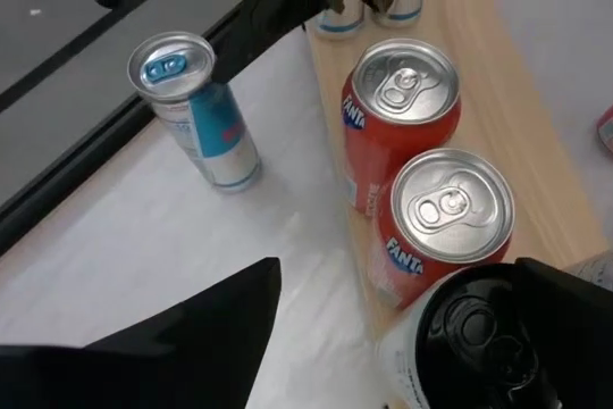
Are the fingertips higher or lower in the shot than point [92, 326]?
Higher
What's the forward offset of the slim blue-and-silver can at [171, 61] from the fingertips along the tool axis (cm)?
Around 14.3 centimetres
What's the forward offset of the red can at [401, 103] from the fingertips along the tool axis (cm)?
Around 8.6 centimetres
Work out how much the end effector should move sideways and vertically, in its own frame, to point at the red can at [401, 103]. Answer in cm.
0.9 centimetres right, 4.2 centimetres up
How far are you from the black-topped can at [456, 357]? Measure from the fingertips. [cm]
Around 3.0 centimetres
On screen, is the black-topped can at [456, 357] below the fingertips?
Yes
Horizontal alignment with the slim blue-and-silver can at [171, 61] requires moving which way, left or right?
Left
